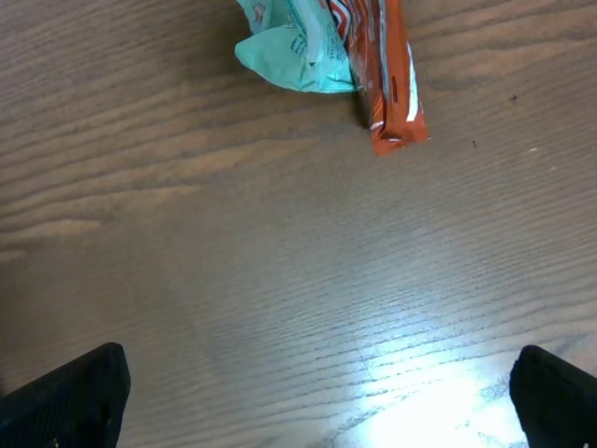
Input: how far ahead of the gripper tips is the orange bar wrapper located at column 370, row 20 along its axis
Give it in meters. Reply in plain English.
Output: In the pointing direction, the distance still to close between the jaws and the orange bar wrapper located at column 370, row 20 is 0.193 m.
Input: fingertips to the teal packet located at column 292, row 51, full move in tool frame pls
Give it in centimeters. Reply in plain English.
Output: The hand-frame displacement from the fingertips to the teal packet located at column 292, row 51 is 1.2 cm to the left, 6.0 cm up and 17.3 cm forward.
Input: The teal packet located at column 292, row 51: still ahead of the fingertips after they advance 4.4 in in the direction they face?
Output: yes
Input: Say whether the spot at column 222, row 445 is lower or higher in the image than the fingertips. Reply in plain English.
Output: The spot at column 222, row 445 is lower in the image.
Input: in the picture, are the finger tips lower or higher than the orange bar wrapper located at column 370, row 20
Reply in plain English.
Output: The finger tips are lower in the picture.
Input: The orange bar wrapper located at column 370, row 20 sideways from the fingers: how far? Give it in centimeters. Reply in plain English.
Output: The lateral move that lines the hand up with the orange bar wrapper located at column 370, row 20 is 3.2 cm to the right.
